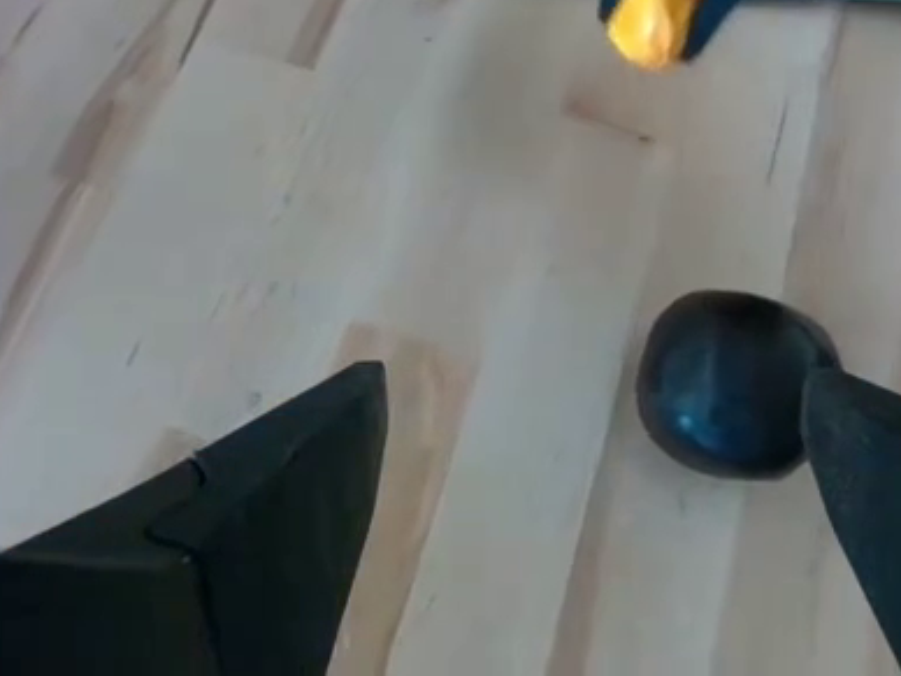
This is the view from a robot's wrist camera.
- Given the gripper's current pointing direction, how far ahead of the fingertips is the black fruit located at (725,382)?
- Approximately 77 millimetres.
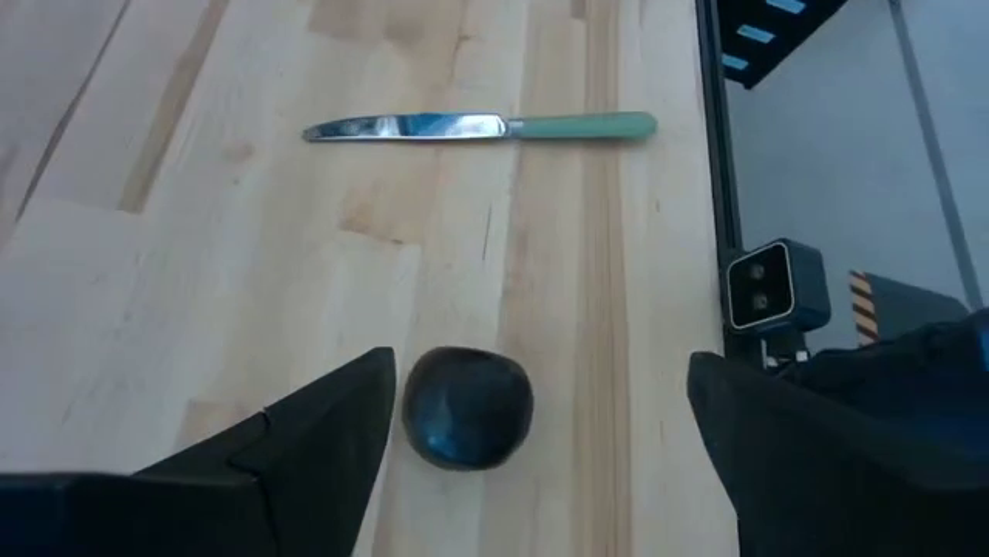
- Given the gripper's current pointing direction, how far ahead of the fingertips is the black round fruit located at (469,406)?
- Approximately 72 millimetres.
